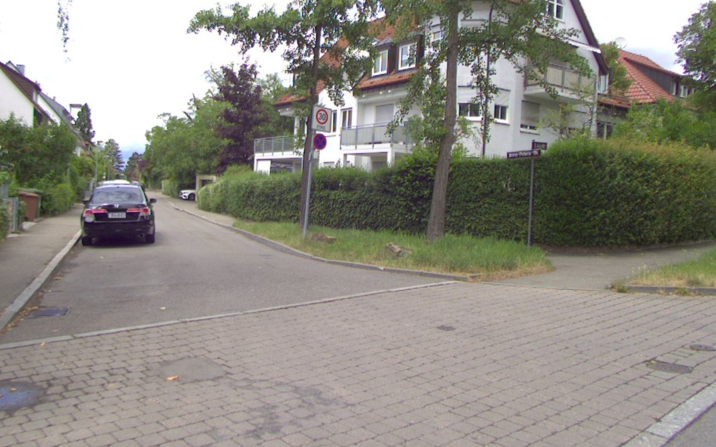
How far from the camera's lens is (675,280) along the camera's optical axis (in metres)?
9.99

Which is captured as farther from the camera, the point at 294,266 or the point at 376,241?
the point at 376,241

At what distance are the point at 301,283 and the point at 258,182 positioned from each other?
15206 millimetres

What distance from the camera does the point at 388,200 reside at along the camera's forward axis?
1873 cm

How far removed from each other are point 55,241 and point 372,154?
61.1ft

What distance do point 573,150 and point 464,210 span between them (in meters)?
3.14

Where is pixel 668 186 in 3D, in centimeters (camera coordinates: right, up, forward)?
(785, 96, 1630)

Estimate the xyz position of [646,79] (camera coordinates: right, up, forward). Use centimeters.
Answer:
(1956, 958, 4300)

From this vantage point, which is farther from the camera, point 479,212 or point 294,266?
point 479,212

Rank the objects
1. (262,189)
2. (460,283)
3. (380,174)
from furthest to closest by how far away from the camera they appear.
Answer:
(262,189) > (380,174) > (460,283)

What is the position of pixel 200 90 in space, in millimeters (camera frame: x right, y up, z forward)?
(-15183, 12360, 54667)

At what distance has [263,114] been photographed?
4436cm

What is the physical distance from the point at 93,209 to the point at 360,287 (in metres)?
7.86

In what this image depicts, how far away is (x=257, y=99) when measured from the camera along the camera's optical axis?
44.7m

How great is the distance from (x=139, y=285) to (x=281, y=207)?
555 inches

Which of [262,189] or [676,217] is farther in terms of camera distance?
[262,189]

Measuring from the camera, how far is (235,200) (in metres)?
25.8

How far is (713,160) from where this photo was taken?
59.9 ft

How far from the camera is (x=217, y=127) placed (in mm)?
44492

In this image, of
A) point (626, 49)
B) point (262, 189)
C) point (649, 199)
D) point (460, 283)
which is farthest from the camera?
point (626, 49)

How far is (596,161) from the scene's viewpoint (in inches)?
613

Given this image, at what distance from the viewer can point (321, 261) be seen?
11996 mm

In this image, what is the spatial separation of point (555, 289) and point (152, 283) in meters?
6.22
